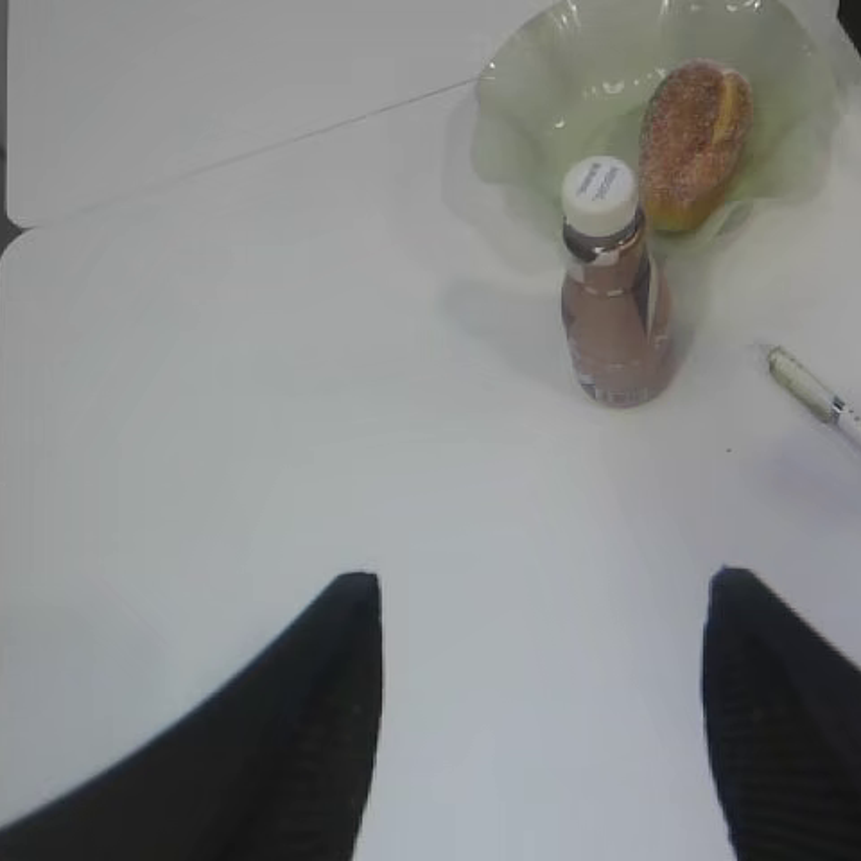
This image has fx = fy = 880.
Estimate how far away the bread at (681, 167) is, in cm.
51.5
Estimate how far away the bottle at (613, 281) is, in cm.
43.1
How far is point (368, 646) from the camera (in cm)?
11.0
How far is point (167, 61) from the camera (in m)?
0.719
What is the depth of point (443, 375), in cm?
53.9
